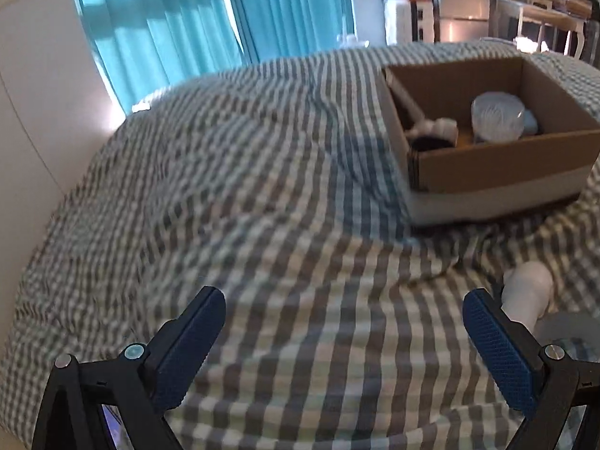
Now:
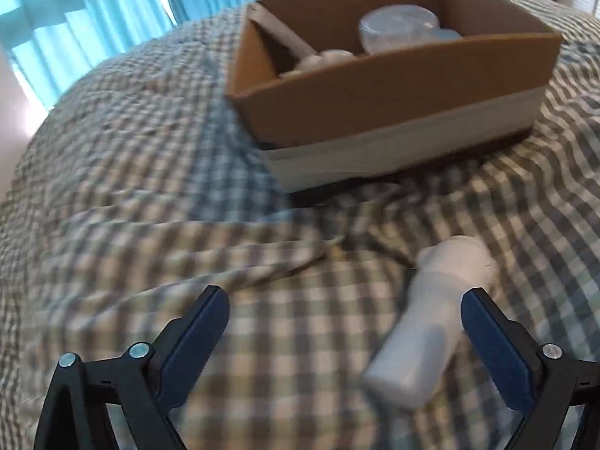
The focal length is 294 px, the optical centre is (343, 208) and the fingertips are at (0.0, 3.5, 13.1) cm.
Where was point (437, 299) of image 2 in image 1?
[519, 306]
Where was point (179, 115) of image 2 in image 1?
[308, 148]
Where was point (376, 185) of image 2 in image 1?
[475, 227]
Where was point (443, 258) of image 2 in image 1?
[521, 279]
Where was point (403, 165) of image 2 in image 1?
[497, 214]
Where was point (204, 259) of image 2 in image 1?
[369, 265]
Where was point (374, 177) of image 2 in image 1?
[477, 221]
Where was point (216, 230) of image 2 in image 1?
[372, 246]
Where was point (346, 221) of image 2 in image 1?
[459, 249]
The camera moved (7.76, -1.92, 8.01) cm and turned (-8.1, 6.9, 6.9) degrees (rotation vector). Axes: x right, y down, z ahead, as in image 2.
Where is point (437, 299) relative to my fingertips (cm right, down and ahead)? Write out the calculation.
Match in image 1: (519, 306)
Lens distortion: too large to triangulate
Estimated depth ~ 13.5 cm
Right of the camera ~ 4.6 cm
Down from the camera ~ 4.5 cm
Offset = (right, down, depth) - fingertips = (4.6, 4.5, 13.5) - (0.0, 3.5, 13.1) = (4.6, 1.0, 0.4) cm
If I closed now, would that point be between the fingertips? maybe
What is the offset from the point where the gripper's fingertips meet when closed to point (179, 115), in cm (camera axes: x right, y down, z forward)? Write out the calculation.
Match in image 1: (308, 148)
Lens distortion: too large to triangulate
Estimated depth ~ 27.2 cm
Right of the camera ~ -17.8 cm
Down from the camera ~ -10.1 cm
Offset = (right, down, depth) - fingertips = (-17.8, -10.1, 27.2) - (0.0, 3.5, 13.1) = (-17.8, -13.6, 14.1) cm
If I closed now, would that point be between the fingertips? no
